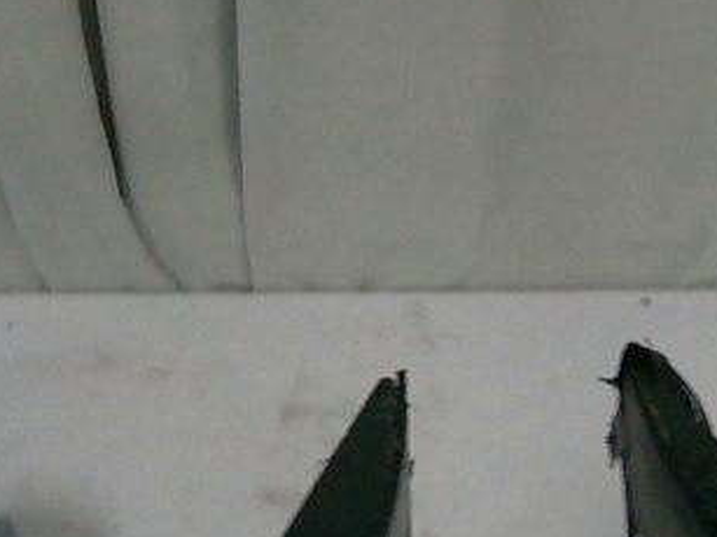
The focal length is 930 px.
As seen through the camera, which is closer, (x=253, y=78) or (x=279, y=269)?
(x=253, y=78)

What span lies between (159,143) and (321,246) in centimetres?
12.5

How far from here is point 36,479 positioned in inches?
20.05

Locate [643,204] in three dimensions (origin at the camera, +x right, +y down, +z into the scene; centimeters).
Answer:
(16.7, -3.8, 53.8)

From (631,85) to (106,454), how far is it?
13.53 inches

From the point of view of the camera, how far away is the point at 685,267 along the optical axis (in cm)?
58.4

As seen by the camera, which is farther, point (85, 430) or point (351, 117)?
point (85, 430)

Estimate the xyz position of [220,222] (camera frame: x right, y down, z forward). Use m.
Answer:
(-0.081, -0.027, 0.551)

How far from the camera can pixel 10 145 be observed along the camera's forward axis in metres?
0.494

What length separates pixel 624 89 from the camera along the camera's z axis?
0.474 m

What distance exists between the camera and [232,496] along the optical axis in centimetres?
49.8

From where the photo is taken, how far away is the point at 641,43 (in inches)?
17.77

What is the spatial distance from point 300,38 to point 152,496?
0.248 metres

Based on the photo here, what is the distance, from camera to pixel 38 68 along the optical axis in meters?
0.451

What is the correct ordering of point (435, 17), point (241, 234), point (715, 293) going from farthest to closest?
point (715, 293)
point (241, 234)
point (435, 17)

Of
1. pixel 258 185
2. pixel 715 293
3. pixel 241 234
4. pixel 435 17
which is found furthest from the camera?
pixel 715 293

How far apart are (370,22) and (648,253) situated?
0.246 metres

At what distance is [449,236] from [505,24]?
6.16 inches

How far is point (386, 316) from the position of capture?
59.6 cm

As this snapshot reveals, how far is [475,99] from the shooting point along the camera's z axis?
0.477 m

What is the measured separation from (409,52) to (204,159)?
13.0 cm

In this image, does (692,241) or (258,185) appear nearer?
(258,185)

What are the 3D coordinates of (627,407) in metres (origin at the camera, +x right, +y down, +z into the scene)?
(0.028, 0.014, 0.097)
